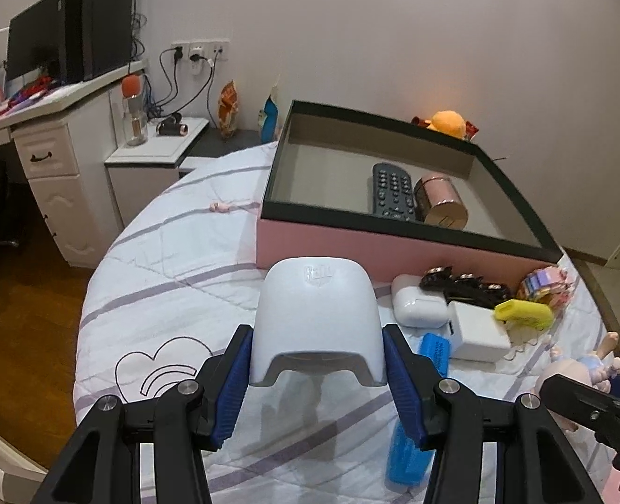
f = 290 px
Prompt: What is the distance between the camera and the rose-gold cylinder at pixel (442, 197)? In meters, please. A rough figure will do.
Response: 0.24 m

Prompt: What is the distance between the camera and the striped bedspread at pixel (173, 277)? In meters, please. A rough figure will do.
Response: 0.19 m

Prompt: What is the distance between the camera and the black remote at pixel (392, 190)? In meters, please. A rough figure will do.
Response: 0.28 m

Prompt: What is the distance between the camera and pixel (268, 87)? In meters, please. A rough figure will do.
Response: 1.01 m

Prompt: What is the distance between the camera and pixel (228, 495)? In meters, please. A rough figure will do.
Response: 0.10 m

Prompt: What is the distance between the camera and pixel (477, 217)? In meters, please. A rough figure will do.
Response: 0.31 m

